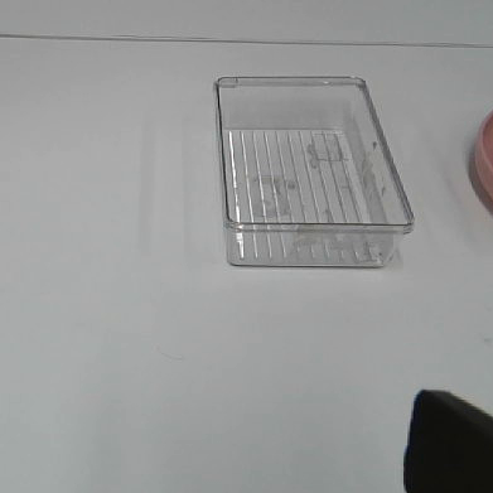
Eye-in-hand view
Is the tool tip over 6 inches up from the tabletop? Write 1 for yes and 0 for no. 1
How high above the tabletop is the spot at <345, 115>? 0.7 inches
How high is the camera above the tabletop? 14.0 inches
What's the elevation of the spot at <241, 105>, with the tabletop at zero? 0.9 inches
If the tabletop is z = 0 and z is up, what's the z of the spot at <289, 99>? 1.1 inches
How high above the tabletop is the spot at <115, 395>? 0.0 inches
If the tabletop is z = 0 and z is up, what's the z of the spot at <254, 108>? 0.7 inches
